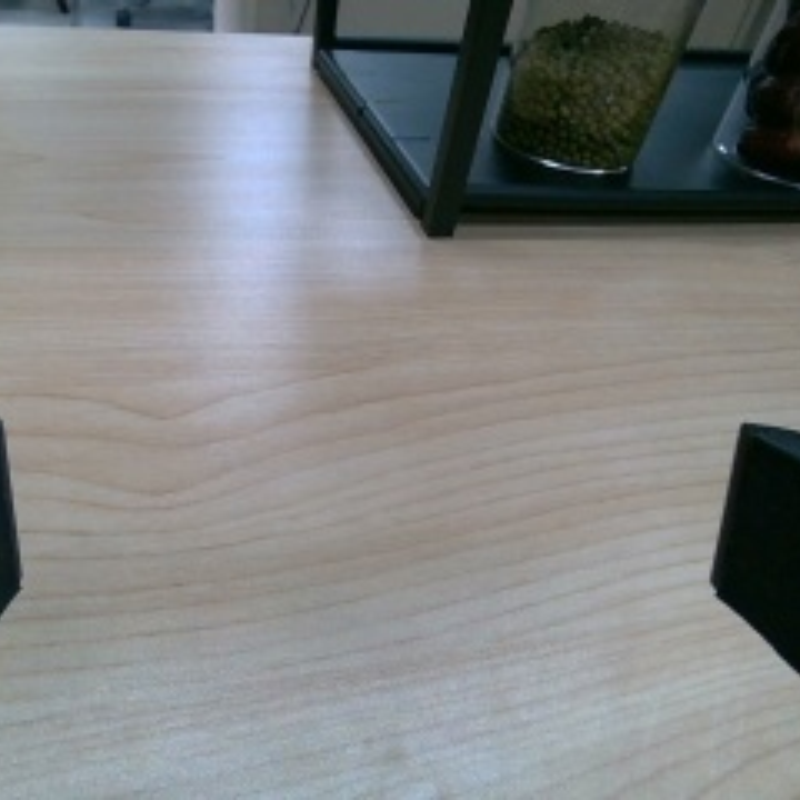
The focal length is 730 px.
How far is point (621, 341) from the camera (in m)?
0.226
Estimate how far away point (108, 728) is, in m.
0.124
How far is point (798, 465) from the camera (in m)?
0.085
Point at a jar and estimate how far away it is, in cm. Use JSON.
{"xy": [598, 48], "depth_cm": 27.5}
